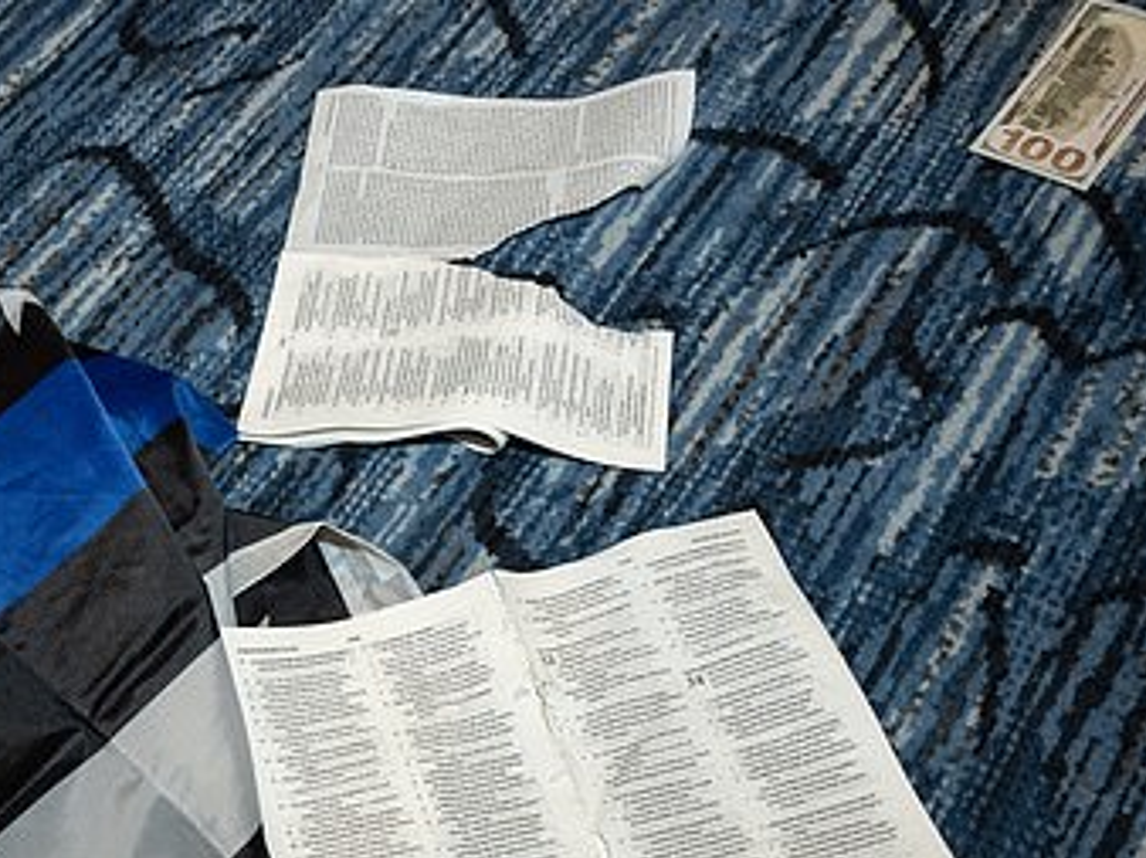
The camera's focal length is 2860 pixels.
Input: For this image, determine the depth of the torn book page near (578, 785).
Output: about 126 cm
